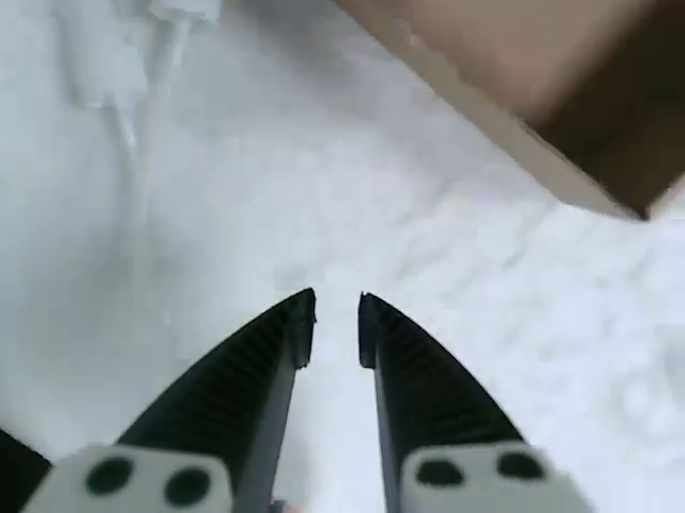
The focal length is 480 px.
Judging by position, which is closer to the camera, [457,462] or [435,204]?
[457,462]

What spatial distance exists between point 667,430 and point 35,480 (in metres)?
0.280

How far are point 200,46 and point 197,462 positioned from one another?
0.163m

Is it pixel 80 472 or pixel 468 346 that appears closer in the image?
pixel 80 472

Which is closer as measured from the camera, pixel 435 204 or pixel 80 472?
pixel 80 472

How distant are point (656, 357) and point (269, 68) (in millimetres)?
203

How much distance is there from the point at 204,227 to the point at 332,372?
0.270ft

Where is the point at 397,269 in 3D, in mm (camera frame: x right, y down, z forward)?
(19, 5, 203)

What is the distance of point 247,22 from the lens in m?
0.186

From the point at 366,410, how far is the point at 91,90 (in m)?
0.173

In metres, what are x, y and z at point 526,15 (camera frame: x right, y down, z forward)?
(0.069, -0.096, 0.191)

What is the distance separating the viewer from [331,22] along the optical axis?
0.186 m

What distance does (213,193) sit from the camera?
0.645 ft

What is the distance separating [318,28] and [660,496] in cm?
25.5

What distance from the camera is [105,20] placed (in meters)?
0.183

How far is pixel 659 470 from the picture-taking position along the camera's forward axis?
0.219 meters

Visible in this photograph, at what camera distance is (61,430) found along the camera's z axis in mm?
212

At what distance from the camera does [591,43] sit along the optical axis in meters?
0.197

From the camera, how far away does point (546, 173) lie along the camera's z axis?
6.97 inches

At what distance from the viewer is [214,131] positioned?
0.193m

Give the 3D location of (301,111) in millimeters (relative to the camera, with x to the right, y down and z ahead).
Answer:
(-20, -58, 193)
